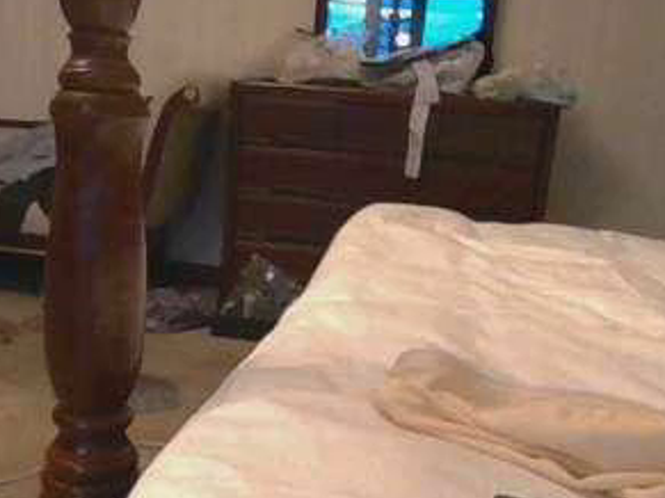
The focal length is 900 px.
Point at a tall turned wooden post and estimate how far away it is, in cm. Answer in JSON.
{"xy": [97, 241], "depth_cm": 82.3}
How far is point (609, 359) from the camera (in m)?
0.82
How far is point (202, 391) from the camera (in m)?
2.60
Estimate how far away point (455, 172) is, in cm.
324.4
